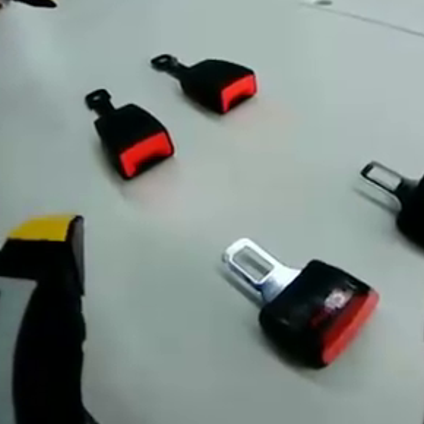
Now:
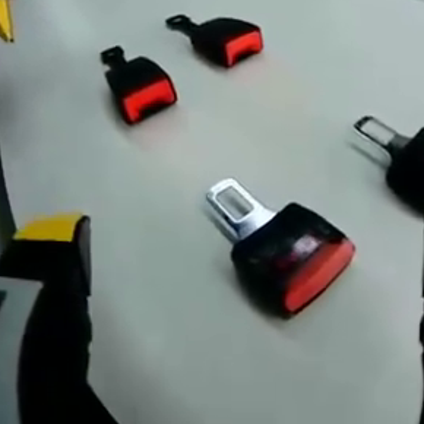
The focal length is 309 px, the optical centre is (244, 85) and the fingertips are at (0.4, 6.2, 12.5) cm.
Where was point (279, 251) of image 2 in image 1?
[310, 310]
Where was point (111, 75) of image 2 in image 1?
[101, 124]
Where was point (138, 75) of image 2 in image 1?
[131, 125]
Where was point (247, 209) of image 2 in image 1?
[267, 269]
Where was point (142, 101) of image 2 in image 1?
[139, 156]
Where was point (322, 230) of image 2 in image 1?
[349, 284]
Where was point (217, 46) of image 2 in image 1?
[211, 91]
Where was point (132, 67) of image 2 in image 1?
[122, 115]
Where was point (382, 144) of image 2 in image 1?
[389, 189]
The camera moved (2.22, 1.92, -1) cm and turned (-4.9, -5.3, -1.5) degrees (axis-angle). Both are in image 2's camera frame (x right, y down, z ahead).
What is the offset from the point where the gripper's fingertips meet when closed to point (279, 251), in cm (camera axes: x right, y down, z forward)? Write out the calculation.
In image 1: (310, 310)
Lens distortion: too large to triangulate
Depth ~ 12.6 cm
Right of the camera ~ 1.6 cm
Down from the camera ~ 7.6 cm
From the fingertips = (right, down, depth) - fingertips = (1.6, 7.6, 12.6) - (0.4, 6.2, 12.5) = (1.2, 1.4, 0.1) cm
Would closing now pinch that exact spot? maybe
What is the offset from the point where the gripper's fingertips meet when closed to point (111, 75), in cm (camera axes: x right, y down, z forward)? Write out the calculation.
In image 1: (101, 124)
Lens distortion: too large to triangulate
Depth ~ 25.6 cm
Right of the camera ~ -11.7 cm
Down from the camera ~ -0.9 cm
From the fingertips = (right, down, depth) - fingertips = (-11.7, -0.9, 25.6) - (0.4, 6.2, 12.5) = (-12.1, -7.1, 13.1) cm
Would closing now pinch that exact spot? no
